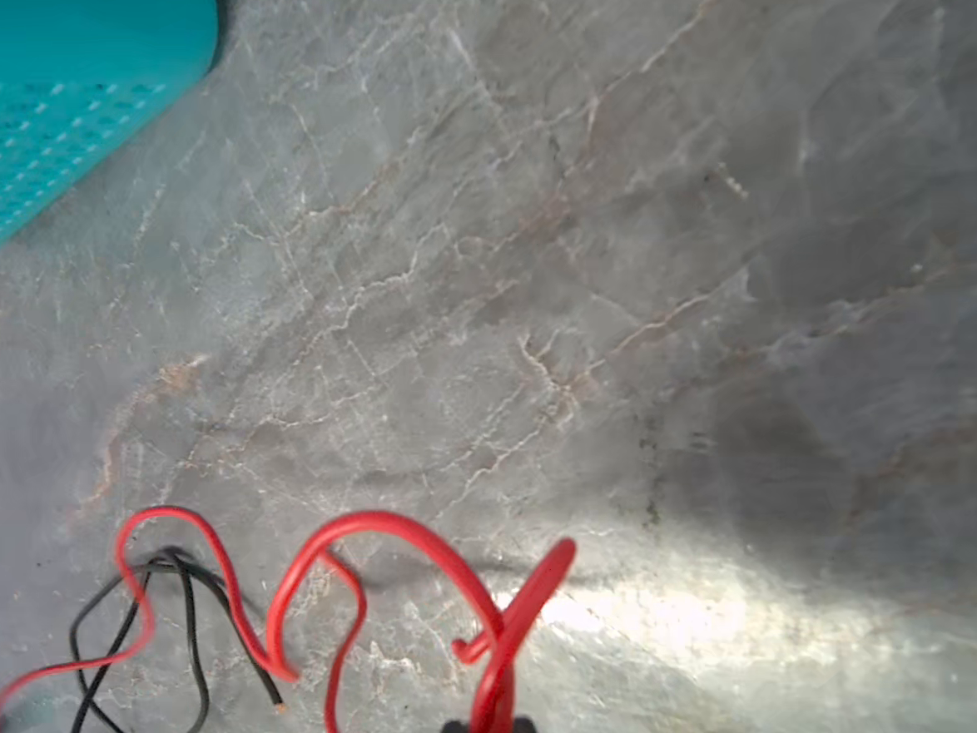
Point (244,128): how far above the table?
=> 0.0 cm
